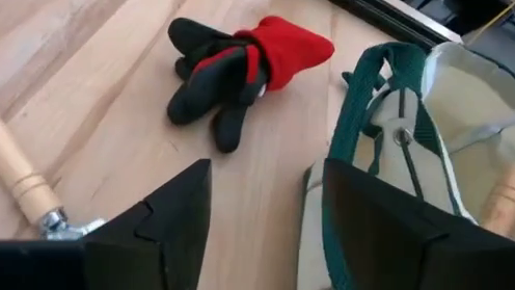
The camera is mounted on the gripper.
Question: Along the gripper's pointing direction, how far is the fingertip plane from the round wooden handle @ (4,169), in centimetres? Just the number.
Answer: 7.0

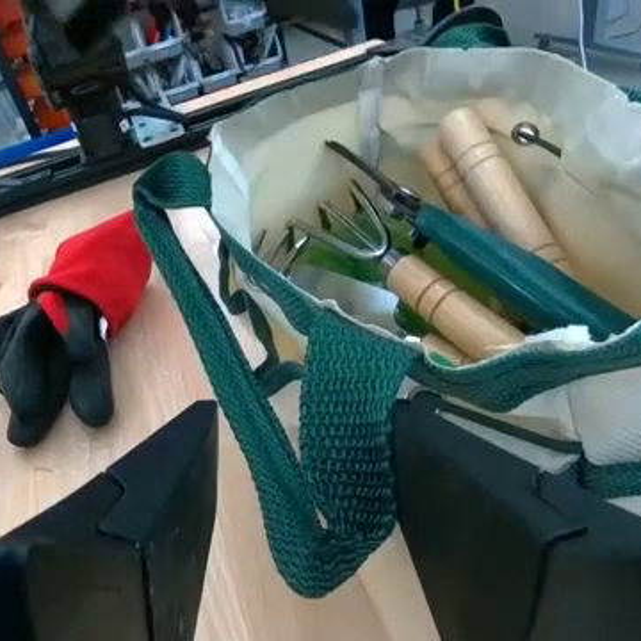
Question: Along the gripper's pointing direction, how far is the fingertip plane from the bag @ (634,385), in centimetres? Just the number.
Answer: 0.8

